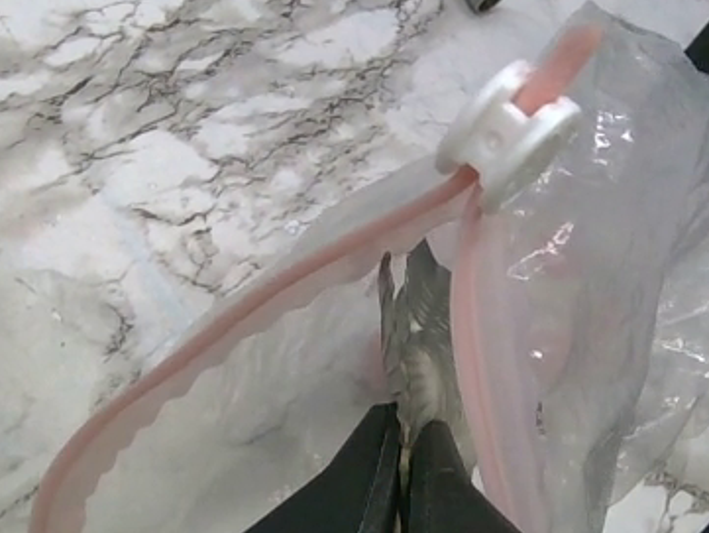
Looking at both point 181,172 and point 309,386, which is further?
point 181,172

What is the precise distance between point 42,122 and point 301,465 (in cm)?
16.2

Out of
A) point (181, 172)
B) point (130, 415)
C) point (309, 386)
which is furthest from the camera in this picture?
point (181, 172)

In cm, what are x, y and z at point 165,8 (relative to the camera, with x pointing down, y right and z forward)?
(-11.0, -8.0, 35.3)

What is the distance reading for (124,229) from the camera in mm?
302

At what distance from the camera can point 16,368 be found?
26.6 cm

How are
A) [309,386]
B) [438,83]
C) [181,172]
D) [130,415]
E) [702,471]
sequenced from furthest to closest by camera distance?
[438,83] > [702,471] > [181,172] > [309,386] > [130,415]

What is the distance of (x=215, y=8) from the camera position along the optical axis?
1.192 feet

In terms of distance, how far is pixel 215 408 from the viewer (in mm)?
283

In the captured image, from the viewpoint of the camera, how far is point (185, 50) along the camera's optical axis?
1.141 feet

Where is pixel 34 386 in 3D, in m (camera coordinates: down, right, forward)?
(0.040, -0.106, 0.266)

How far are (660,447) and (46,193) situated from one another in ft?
0.920

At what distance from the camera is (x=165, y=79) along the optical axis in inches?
13.28

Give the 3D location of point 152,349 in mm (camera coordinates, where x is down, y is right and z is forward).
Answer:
(30, -73, 285)

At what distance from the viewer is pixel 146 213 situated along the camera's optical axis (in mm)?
308

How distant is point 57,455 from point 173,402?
4.2 cm

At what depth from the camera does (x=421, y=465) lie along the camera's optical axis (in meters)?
0.111

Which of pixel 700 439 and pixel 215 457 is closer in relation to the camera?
pixel 215 457

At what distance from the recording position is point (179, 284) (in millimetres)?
300

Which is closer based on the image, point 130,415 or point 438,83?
point 130,415

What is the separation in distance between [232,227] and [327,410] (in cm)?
8.3

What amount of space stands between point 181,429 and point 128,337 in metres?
0.039

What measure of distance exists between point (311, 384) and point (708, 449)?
0.209 meters
